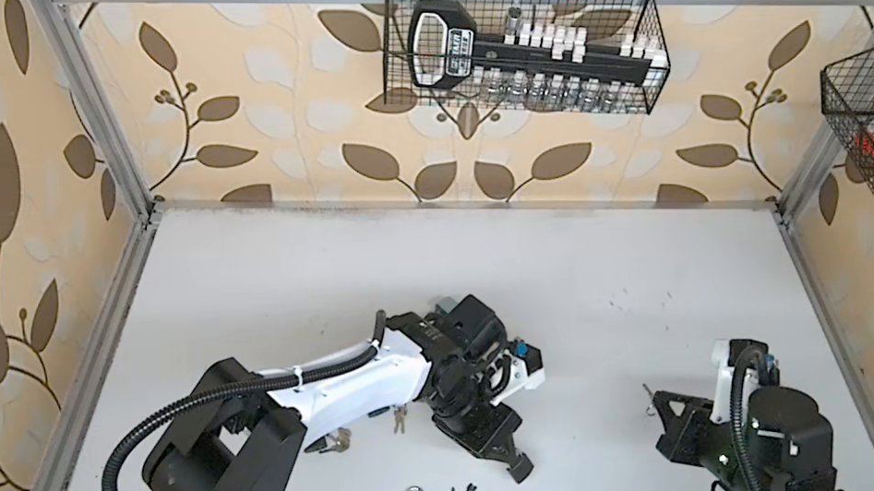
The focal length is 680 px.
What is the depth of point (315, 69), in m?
1.05
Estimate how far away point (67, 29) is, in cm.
98.9
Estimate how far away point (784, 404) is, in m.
0.61
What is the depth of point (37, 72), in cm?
94.5
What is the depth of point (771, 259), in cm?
115.3
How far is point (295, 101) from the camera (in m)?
1.10
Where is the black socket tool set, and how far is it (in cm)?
(445, 45), 85.8 cm
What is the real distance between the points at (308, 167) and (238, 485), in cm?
80.1
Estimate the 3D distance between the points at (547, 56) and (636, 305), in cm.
44.5
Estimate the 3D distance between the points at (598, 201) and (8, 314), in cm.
96.7
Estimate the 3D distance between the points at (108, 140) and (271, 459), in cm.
86.4
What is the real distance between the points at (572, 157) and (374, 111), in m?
0.35
